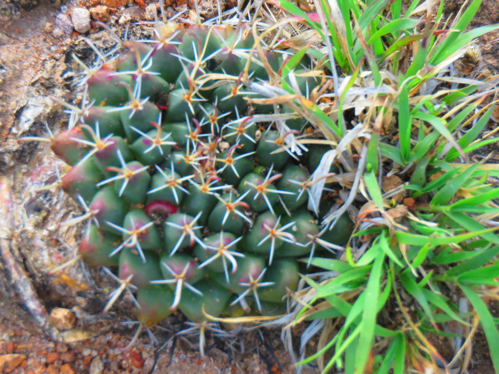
Given the cactus crown and pixel x=4, y=143, the farther one from the lens is pixel x=4, y=143.
Pixel x=478, y=65 lies at roughly 184 mm from the camera.
Relative to the camera, the green grass blade at x=404, y=122 sits at a depth of 140 mm.
The green grass blade at x=404, y=122 lies at a distance from the cactus crown at x=197, y=172 of about 70 mm.
